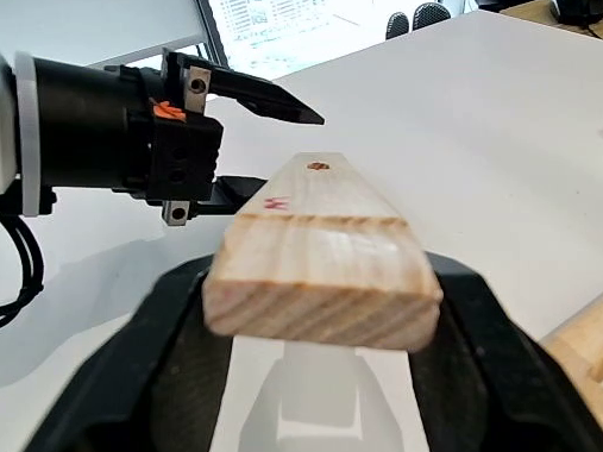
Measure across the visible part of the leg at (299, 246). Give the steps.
Real span ≈ 4.1 cm
Opposite edges: (222, 239), (426, 258)
Span in the image = √((426 - 222)² + (258 - 239)²) = 205 px
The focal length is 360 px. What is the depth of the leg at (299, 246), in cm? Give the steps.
Distance from the camera = focal length × real span / span in the image = 360 × 4.1 / 205 = 7.2 cm
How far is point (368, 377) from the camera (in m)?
0.183
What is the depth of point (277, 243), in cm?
7.1
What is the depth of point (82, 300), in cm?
25.4
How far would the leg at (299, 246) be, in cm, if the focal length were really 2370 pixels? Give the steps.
Distance from the camera = focal length × real span / span in the image = 2370 × 4.1 / 205 = 47.4 cm
